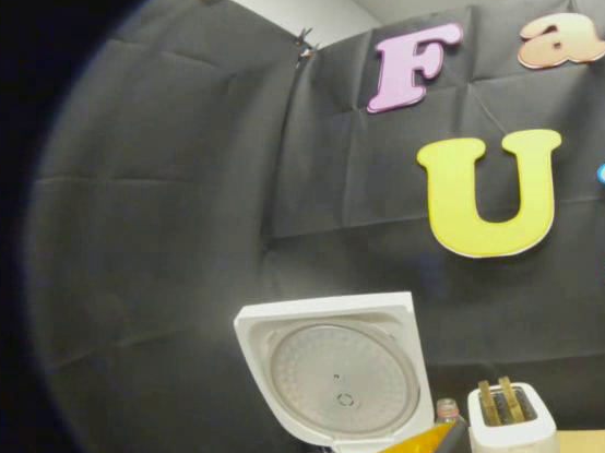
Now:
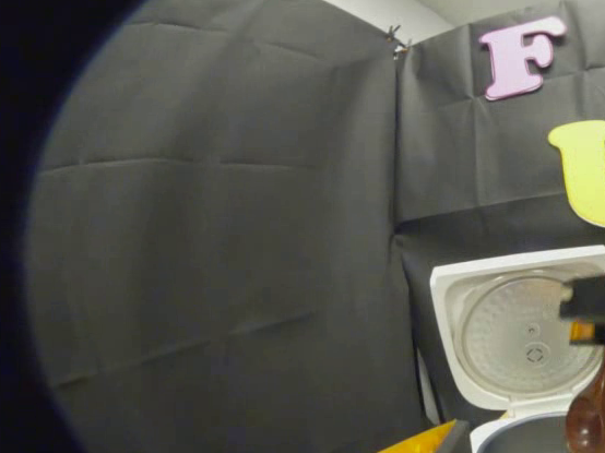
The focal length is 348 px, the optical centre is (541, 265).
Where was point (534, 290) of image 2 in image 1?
[331, 339]
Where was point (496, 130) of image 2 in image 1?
[371, 145]
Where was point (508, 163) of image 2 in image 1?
[377, 181]
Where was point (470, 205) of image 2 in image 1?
[336, 225]
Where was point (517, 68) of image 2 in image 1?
[403, 78]
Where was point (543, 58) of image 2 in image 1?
[431, 68]
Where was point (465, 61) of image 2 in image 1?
[358, 70]
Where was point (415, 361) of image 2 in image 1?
hidden
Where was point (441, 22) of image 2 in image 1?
[371, 23]
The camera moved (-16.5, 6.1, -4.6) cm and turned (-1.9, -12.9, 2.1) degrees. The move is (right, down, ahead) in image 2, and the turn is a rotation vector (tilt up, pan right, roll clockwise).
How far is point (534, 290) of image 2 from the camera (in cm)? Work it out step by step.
Match in image 1: (331, 339)
Lens distortion: too large to triangulate
Estimated depth: about 48.3 cm
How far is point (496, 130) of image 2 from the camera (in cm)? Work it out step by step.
Match in image 1: (371, 145)
Lens distortion: too large to triangulate
Estimated depth: about 99.0 cm
